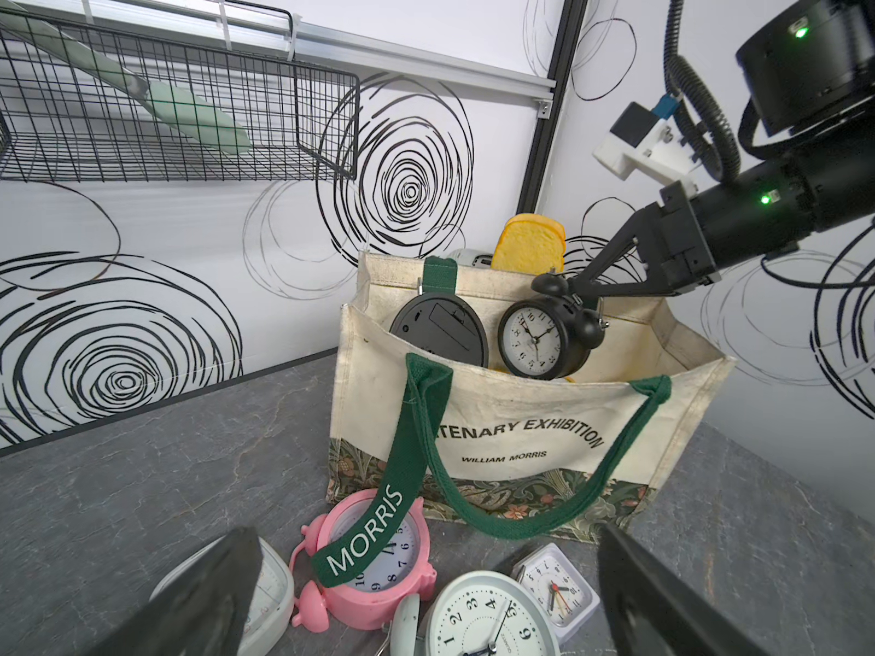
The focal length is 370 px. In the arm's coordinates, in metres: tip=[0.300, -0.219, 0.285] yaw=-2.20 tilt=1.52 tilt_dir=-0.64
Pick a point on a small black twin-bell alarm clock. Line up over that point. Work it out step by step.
Small black twin-bell alarm clock: at (542, 338)
Where the gripper would land: below the picture
Gap right in the picture ≈ 0.122 m
Gap up in the picture ≈ 0.243 m
Picture right, in the arm's axes = (cos(yaw), sin(yaw)) = (cos(-2.20), sin(-2.20)) = (-0.589, -0.808)
Picture up, in the arm's axes = (-sin(yaw), cos(yaw)) = (0.808, -0.589)
Move = gap right × picture right + gap up × picture up = 0.122 × (-0.589, -0.808) + 0.243 × (0.808, -0.589) = (0.124, -0.242) m
New position = tip + move = (0.300, -0.219) + (0.124, -0.242) = (0.424, -0.461) m
Distance to move = √(0.124² + (-0.242)²) = 0.272 m
Lined up before moving (within 0.02 m)? 0.272 ≥ 0.02, so no
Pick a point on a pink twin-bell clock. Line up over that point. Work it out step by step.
Pink twin-bell clock: at (361, 607)
Where the gripper would land: below the picture
Gap right in the picture ≈ -0.022 m
Gap up in the picture ≈ 0.097 m
Picture right, in the arm's axes = (cos(yaw), sin(yaw)) = (cos(-2.20), sin(-2.20)) = (-0.589, -0.808)
Picture up, in the arm's axes = (-sin(yaw), cos(yaw)) = (0.808, -0.589)
Move = gap right × picture right + gap up × picture up = -0.022 × (-0.589, -0.808) + 0.097 × (0.808, -0.589) = (0.091, -0.039) m
New position = tip + move = (0.300, -0.219) + (0.091, -0.039) = (0.391, -0.258) m
Distance to move = √(0.091² + (-0.039)²) = 0.099 m
Lined up before moving (within 0.02 m)? 0.099 ≥ 0.02, so no
